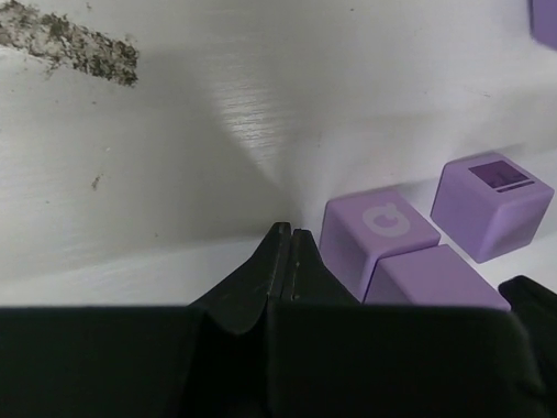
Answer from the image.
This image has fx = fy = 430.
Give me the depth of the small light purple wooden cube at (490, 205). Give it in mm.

154 millimetres.

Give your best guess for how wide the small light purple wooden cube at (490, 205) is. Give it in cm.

4.3 centimetres.

